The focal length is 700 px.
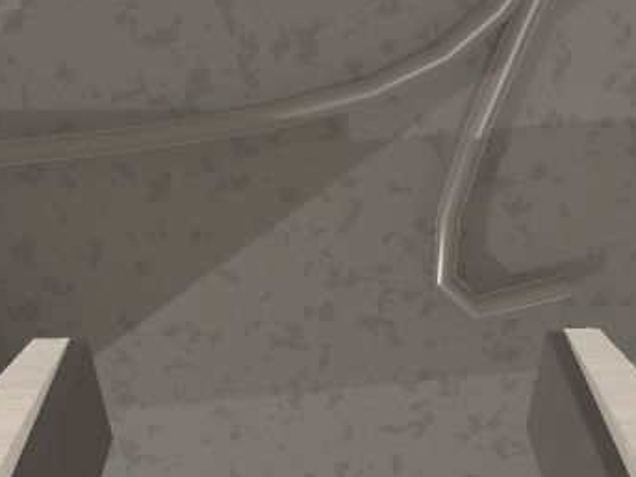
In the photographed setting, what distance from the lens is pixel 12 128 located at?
17.0 centimetres

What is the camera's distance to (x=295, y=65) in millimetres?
164

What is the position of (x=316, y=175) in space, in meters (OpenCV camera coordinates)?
(0.000, -0.015, 0.173)

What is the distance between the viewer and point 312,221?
0.177 metres

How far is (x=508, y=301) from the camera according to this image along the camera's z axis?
17.7 centimetres

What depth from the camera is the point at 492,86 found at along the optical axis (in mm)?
160

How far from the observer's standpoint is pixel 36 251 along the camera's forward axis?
0.181m

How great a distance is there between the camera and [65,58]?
0.541ft

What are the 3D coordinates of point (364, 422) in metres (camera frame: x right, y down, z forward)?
(0.013, 0.052, 0.196)

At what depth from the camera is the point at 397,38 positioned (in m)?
0.162

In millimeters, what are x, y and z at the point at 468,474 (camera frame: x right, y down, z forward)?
(44, 69, 202)

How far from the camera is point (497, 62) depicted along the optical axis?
0.158 metres
